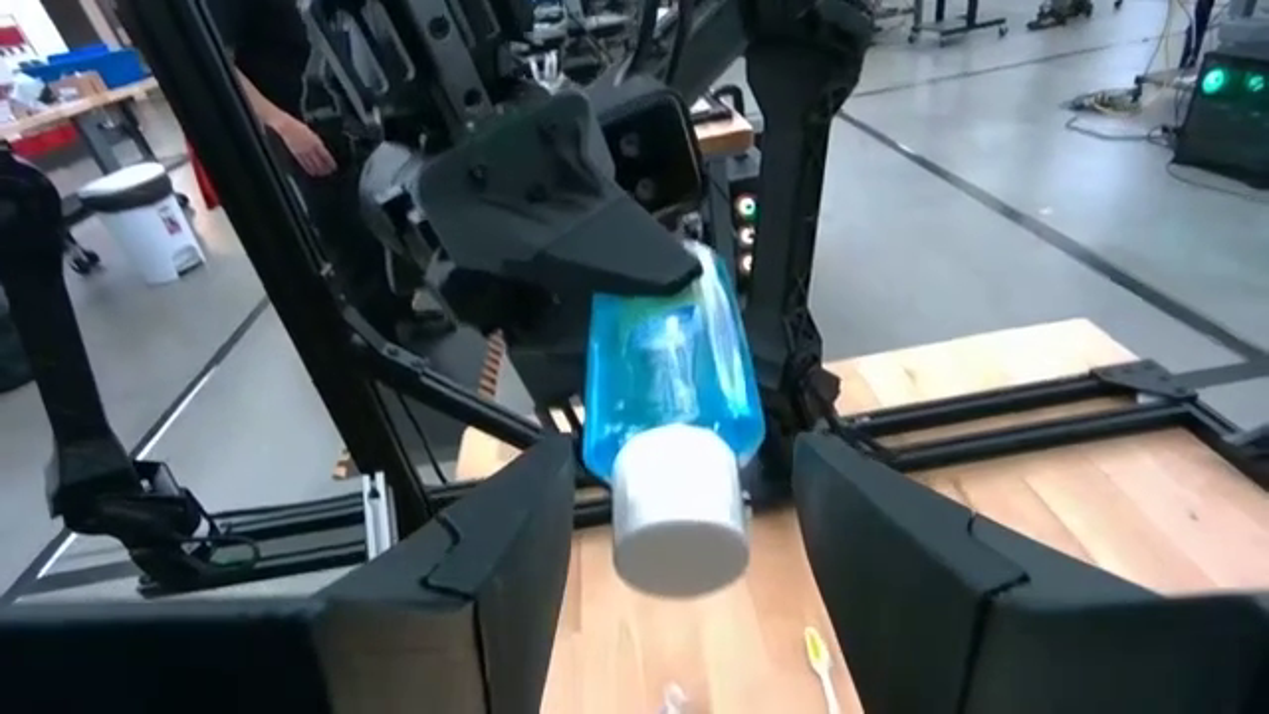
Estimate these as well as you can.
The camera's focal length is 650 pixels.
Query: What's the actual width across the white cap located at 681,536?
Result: Probably around 2.0 centimeters.
